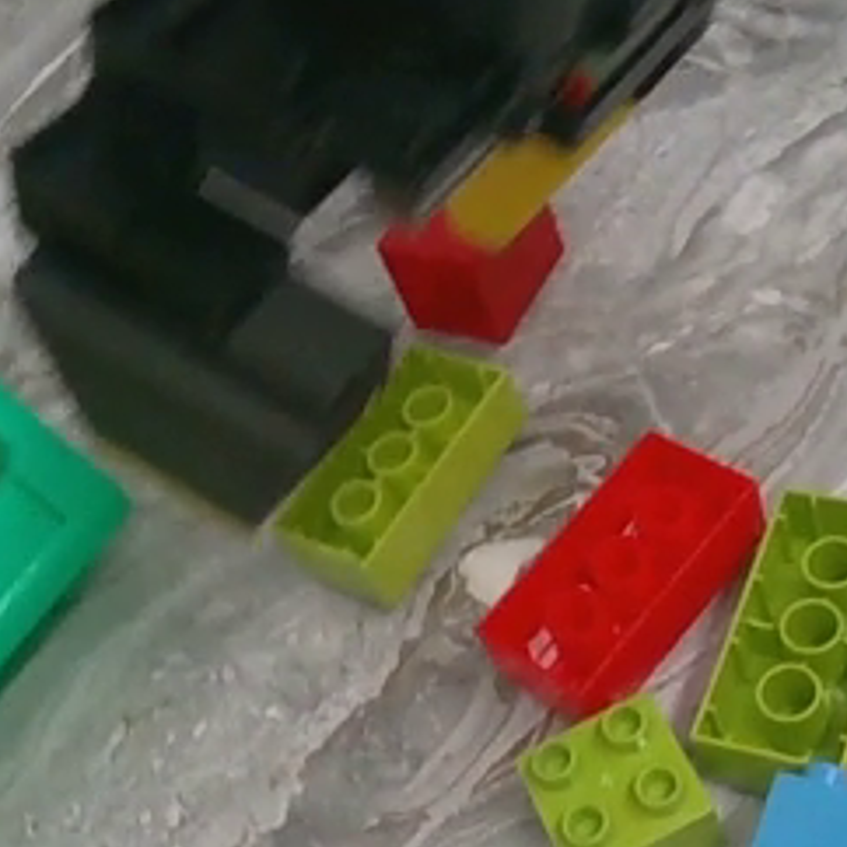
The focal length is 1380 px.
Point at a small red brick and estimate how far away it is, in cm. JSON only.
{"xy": [474, 267], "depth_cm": 35.9}
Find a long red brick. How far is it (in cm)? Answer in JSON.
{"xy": [624, 565], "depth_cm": 30.4}
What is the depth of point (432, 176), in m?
0.214
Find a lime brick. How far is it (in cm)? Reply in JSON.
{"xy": [397, 467], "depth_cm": 34.7}
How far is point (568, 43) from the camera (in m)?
0.230
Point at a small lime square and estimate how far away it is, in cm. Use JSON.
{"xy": [621, 796], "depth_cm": 27.6}
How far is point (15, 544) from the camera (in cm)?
33.3
